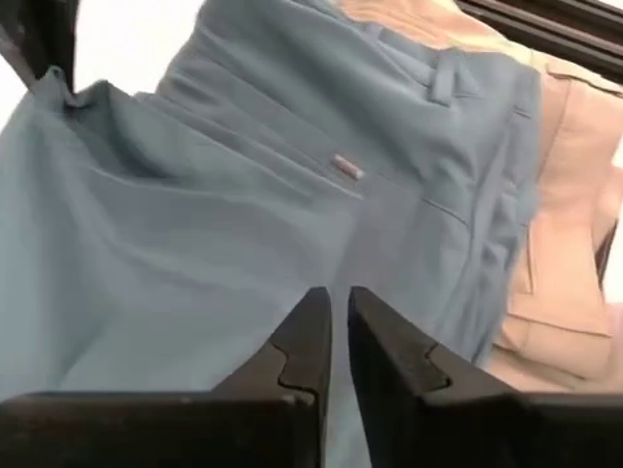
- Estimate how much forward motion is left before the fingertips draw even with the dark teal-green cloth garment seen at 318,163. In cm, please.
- 14.7 cm ahead.
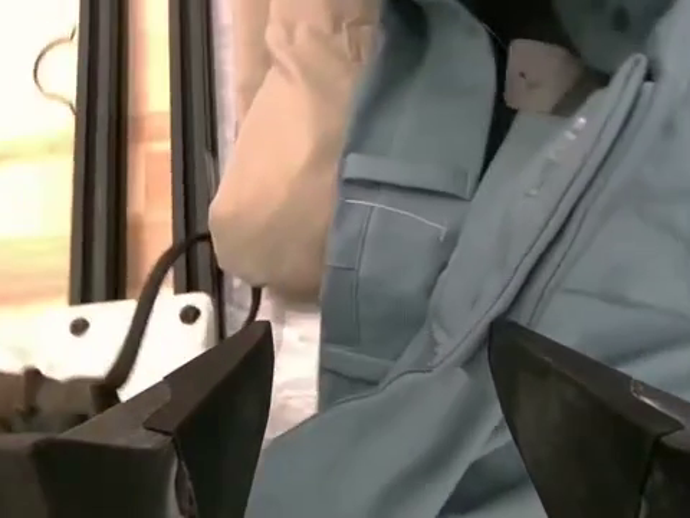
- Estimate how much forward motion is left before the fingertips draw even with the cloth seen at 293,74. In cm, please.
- 16.4 cm ahead.
